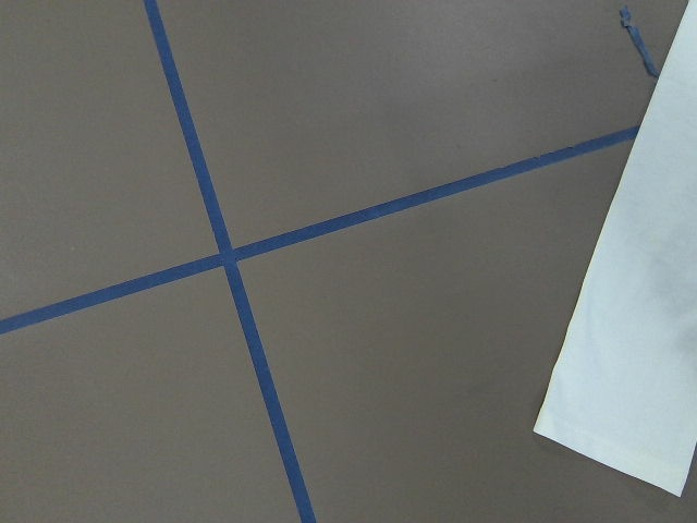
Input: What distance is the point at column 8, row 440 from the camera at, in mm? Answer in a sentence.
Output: The point at column 8, row 440 sits 349mm from the camera.
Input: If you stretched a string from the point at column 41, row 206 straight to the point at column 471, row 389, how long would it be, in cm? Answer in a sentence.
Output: The actual distance between the point at column 41, row 206 and the point at column 471, row 389 is close to 35.1cm.
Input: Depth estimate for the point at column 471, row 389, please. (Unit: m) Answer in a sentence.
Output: The depth of the point at column 471, row 389 is 0.384m.
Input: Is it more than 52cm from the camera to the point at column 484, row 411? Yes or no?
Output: No.
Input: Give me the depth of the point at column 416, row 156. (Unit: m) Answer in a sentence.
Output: From where the picture was taken, the point at column 416, row 156 is about 0.414m away.
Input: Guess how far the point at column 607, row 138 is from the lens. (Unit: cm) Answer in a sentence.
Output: In camera coordinates, the point at column 607, row 138 has a depth of 43.2cm.
